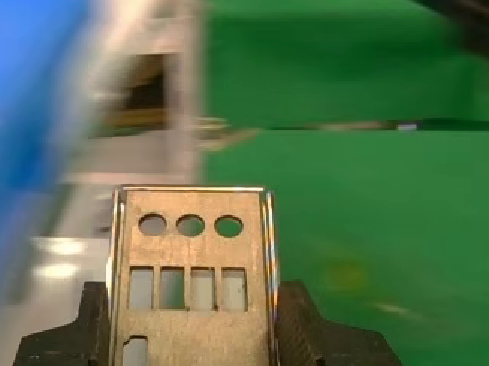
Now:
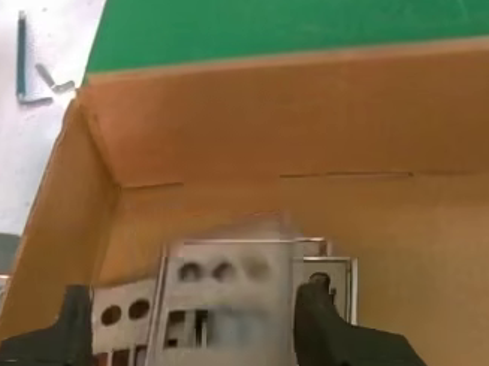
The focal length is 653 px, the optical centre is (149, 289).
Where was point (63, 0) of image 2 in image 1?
hidden
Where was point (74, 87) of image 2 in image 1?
hidden
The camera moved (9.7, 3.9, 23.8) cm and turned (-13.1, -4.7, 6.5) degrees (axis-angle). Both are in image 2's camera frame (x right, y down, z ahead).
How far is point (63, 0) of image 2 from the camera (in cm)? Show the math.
Same point in image 1: hidden, so can't triangulate
Depth by eye ~ 59.3 cm
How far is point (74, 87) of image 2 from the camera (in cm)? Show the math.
Same point in image 1: hidden, so can't triangulate
Depth by eye ~ 51.6 cm
